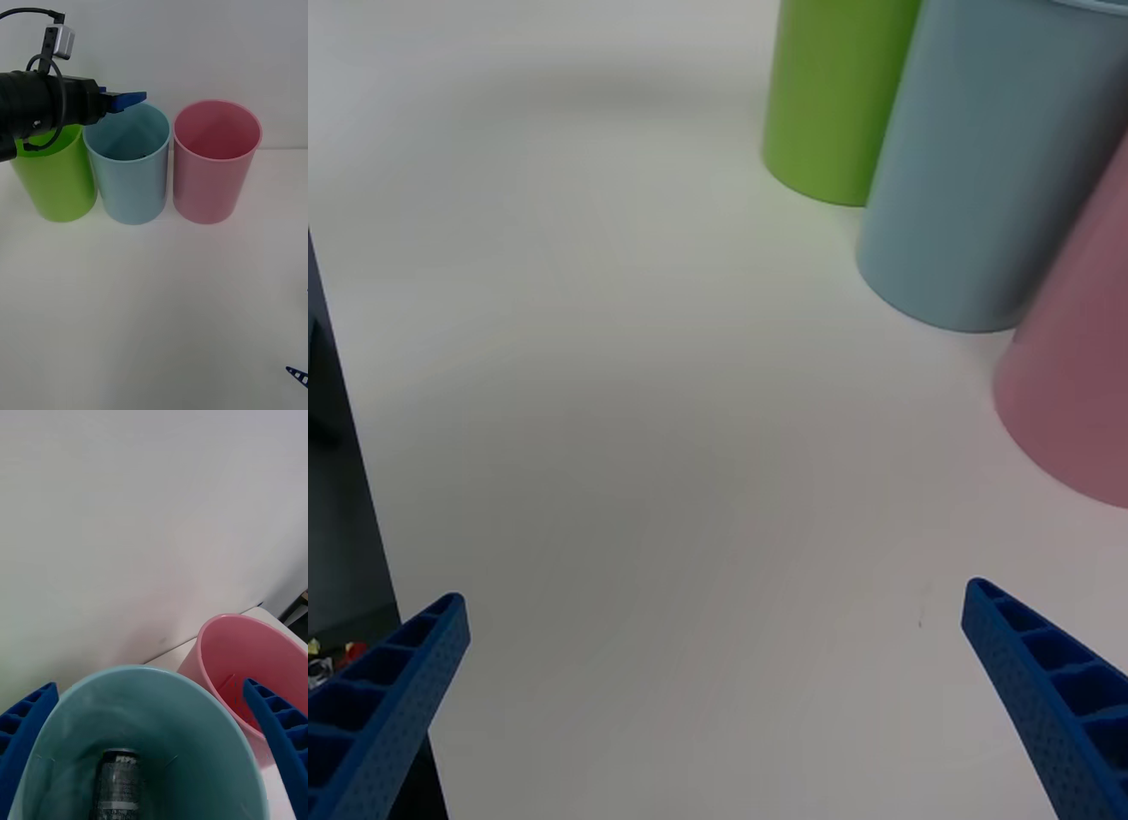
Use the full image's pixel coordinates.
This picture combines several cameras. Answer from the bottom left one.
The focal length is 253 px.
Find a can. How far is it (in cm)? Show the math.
Pixel: (118, 785)
Edges: (94, 782), (142, 788)
Size in pixels = sqrt((142 - 94)**2 + (788 - 782)**2) = 48 px
Real size ~ 5.5 cm
Depth = focal length * real size / size in pixels = 253 * 5.5 / 48 = 29.0 cm
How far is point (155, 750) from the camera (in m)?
0.29
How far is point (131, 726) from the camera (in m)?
0.28
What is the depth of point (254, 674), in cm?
36.9
